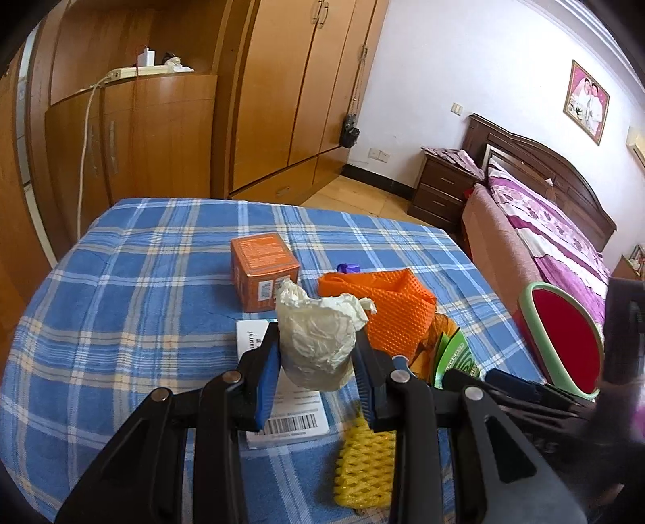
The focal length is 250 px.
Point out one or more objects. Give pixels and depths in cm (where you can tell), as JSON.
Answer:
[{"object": "crumpled whitish wad", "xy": [319, 343], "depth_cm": 10.3}, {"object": "yellow foam net", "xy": [365, 472]}, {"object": "blue plaid tablecloth", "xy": [121, 323], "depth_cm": 15.3}, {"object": "bed", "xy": [544, 226]}, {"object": "nightstand", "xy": [444, 190], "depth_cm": 162.4}, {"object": "orange carton", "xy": [262, 274], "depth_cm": 17.7}]

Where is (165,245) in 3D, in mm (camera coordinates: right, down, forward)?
(-169, -24, 235)

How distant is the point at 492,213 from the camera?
112.2cm

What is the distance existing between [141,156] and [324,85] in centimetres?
95.0

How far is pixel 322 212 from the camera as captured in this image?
362 mm

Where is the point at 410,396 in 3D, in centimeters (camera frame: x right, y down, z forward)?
(2.8, 4.0, 6.6)

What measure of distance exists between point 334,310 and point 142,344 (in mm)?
154

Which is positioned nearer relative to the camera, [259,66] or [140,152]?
[140,152]

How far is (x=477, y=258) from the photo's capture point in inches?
45.27

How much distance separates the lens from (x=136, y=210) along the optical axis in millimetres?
269

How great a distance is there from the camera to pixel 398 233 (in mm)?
367

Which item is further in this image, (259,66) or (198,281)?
(259,66)

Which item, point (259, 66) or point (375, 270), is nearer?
point (375, 270)

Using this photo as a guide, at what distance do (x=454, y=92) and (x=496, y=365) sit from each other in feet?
7.081

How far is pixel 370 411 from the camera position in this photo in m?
0.069

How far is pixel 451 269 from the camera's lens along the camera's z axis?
322mm

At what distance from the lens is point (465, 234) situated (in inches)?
57.62

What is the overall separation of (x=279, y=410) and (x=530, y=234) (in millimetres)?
1286
